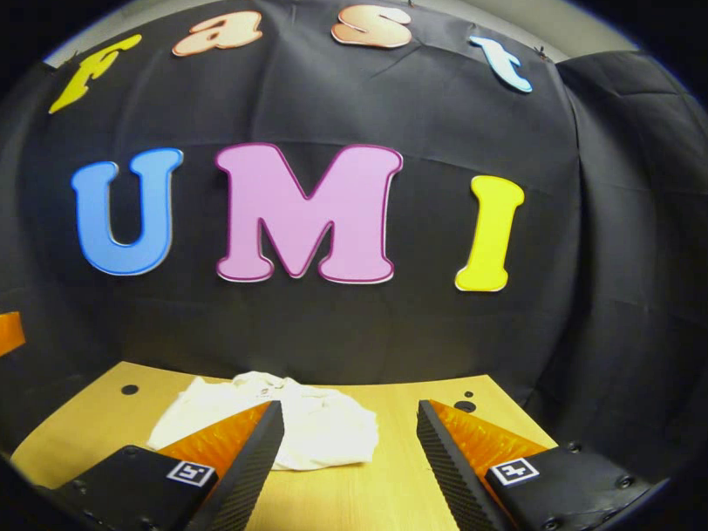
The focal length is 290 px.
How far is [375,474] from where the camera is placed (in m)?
0.34

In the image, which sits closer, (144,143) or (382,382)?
(144,143)

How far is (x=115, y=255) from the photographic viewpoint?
0.45 meters

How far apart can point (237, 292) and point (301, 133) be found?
0.39 meters

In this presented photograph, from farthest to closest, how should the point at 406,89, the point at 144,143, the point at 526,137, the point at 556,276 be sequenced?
1. the point at 556,276
2. the point at 526,137
3. the point at 406,89
4. the point at 144,143

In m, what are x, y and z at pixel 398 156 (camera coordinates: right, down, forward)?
(0.090, -0.253, 0.525)

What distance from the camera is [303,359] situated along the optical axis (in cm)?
62.1

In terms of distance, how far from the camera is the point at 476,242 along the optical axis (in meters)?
0.60

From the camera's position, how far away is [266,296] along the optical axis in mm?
557

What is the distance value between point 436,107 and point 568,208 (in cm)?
50.9

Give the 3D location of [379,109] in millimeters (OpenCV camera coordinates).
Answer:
(56, -377, 505)

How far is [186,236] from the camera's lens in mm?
493

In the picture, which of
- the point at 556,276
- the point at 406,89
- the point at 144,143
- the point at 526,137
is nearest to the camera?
the point at 144,143

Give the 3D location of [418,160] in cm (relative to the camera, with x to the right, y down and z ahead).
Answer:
(13.4, -25.0, 53.8)

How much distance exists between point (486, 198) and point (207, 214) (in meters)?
0.60

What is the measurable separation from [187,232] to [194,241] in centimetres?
2.7

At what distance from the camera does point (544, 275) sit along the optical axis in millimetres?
666

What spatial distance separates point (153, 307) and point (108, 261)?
171 mm

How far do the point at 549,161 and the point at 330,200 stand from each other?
25.17 inches

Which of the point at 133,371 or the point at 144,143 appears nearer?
the point at 144,143

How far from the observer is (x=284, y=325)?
0.58m

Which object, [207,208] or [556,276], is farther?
[556,276]

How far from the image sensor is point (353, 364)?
2.096 feet
